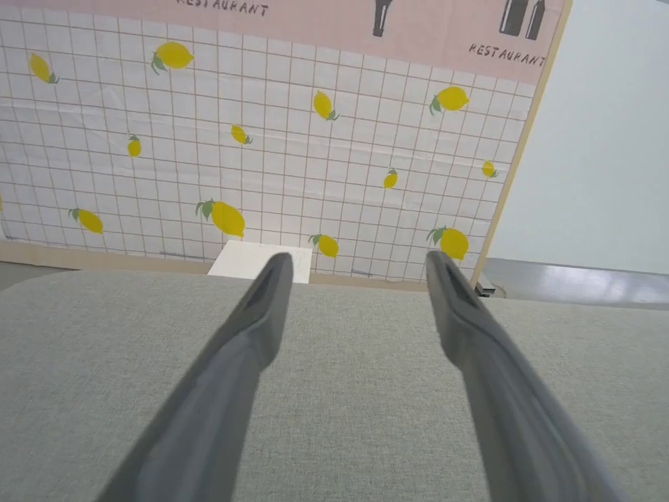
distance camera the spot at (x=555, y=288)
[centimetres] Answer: 114.4 cm
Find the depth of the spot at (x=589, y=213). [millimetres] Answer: 1079 mm
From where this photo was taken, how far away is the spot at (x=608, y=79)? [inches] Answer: 34.7 in
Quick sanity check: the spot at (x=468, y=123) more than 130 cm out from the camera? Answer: no
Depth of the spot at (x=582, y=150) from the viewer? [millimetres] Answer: 975 mm
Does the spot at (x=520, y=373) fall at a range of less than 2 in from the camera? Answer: no
